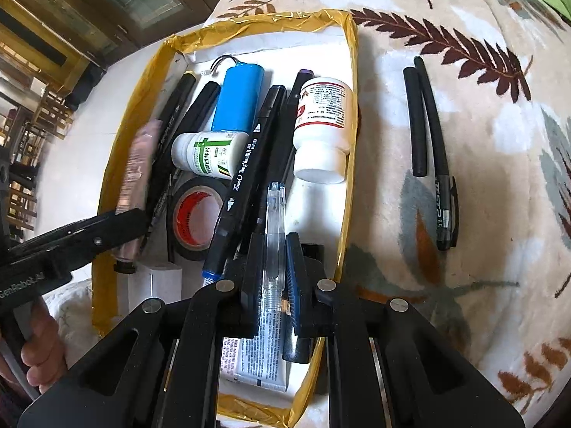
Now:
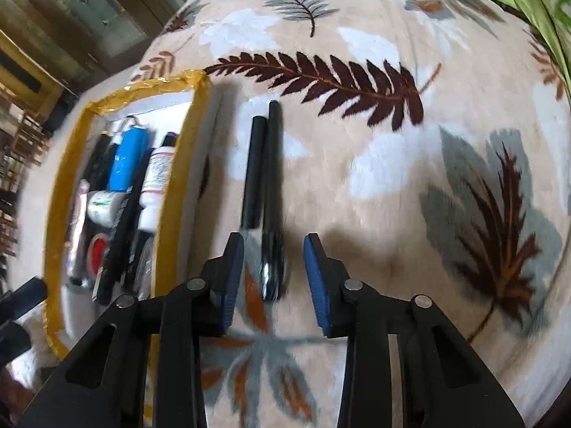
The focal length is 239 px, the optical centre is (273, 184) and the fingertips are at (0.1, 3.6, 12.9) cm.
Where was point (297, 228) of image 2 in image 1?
[459, 176]
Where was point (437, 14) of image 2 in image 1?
[520, 13]
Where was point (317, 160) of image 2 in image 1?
[465, 116]
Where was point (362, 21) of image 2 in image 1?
[468, 5]
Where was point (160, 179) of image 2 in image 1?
[332, 110]
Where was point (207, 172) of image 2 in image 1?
[359, 116]
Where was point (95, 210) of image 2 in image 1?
[200, 152]
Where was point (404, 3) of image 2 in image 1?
out of view
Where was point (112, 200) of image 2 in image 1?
[234, 140]
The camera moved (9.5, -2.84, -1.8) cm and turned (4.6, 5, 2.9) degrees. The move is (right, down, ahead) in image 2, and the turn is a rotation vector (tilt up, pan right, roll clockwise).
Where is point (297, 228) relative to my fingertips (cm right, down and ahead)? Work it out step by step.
In image 1: (459, 176)
Lens distortion: too large to triangulate
Depth by eye ≈ 14.5 cm
Right of the camera = (x - centre x) × depth / focal length = (297 - 273) × 14.5 / 239 = 1.5 cm
Down from the camera = (y - centre y) × depth / focal length = (228 - 184) × 14.5 / 239 = 2.7 cm
Offset = (right, down, depth) - fingertips = (1.5, 2.7, 14.5) - (0.1, 3.6, 12.9) = (1.4, -0.9, 1.6) cm
Between the fingers? no
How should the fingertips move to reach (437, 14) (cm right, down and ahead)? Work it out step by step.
In image 1: (520, 13)
Lens distortion: too large to triangulate
Depth by eye ≈ 14.6 cm
Right of the camera ≈ 16.1 cm
Down from the camera ≈ -16.7 cm
Offset = (right, down, depth) - fingertips = (16.1, -16.7, 14.6) - (0.1, 3.6, 12.9) = (16.0, -20.3, 1.7) cm
Between the fingers? no
